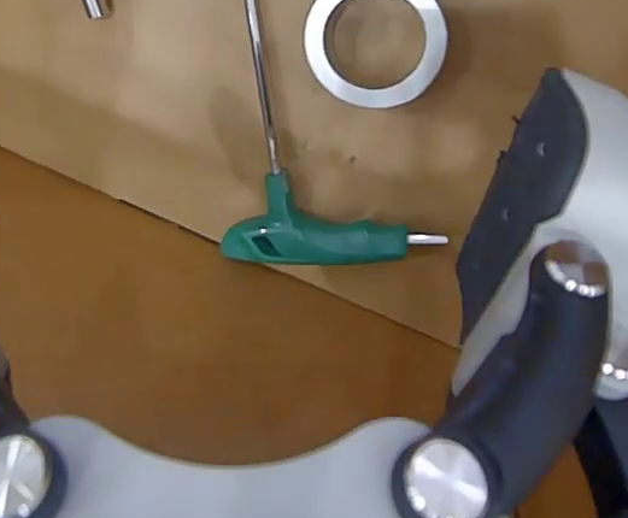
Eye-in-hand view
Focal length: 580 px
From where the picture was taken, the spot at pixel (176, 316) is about 0.225 meters away.
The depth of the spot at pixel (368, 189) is 0.236 meters.
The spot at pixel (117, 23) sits 0.227 meters from the camera.
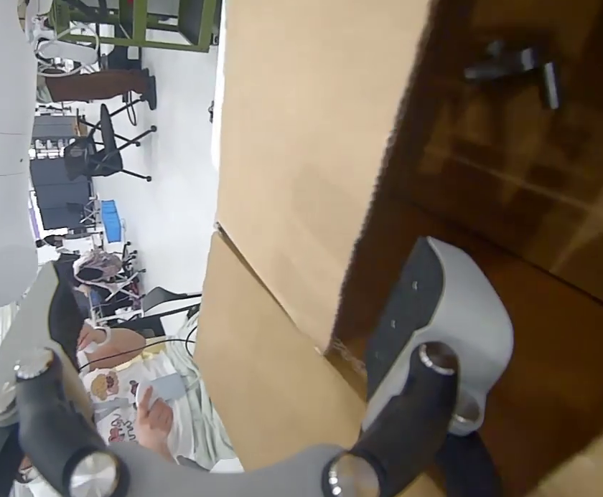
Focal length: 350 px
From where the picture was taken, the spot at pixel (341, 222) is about 0.127 meters away.
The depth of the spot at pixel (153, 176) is 2.845 meters.
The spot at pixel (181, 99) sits 2.194 meters from the camera.
